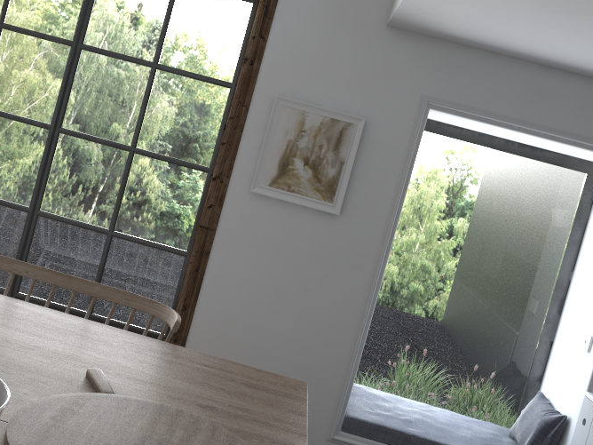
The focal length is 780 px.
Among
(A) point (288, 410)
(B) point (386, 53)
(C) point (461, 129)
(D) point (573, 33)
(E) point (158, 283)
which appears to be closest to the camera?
(A) point (288, 410)

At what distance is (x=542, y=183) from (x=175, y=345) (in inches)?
97.7

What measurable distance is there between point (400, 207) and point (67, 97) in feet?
5.67

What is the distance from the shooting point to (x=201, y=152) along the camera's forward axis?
12.7 ft

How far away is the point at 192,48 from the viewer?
150 inches

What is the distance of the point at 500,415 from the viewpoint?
174 inches

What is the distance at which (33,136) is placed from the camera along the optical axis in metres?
3.86

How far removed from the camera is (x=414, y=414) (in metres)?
4.10

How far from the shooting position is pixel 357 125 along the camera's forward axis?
3.67 meters

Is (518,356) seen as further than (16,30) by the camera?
Yes

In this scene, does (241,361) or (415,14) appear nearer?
(415,14)

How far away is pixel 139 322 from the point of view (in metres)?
3.94

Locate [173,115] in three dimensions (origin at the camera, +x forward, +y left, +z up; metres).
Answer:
(3.85, 0.61, 0.53)

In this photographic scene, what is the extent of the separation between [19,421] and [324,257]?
220cm

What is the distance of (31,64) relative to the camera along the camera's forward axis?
3830 millimetres

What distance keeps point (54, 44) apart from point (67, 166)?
615mm

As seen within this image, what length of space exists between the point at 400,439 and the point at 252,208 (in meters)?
1.30

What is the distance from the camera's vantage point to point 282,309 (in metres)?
3.78

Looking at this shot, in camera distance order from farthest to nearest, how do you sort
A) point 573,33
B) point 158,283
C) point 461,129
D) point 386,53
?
point 461,129, point 158,283, point 386,53, point 573,33

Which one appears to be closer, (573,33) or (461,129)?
(573,33)

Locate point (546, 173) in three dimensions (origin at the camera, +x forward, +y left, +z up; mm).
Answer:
(4297, -1338, 266)

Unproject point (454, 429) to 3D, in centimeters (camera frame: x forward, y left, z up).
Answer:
(408, -79, -103)

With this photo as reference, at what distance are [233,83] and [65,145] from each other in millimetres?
900
